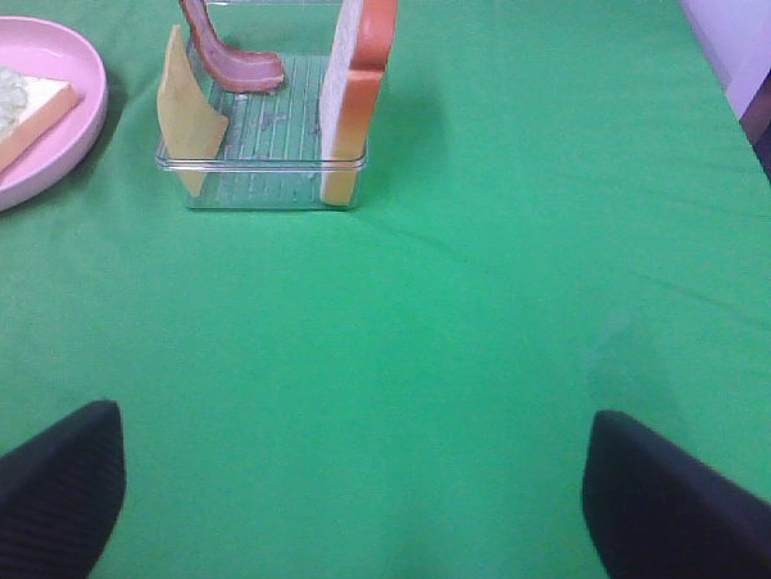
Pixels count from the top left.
Input: Find x, y, z, in millimeters, such that the bacon strip is at the fingertip point plus (x, y, z) along the camera axes x right, y down, z forward.
Output: (-96, -199, 386)
Input: Please report the offset of the white bread slice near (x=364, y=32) from the fingertips as a signed x, y, z triple in millimeters along the camera axes x right, y down, z forward.
Output: (2, -165, 222)
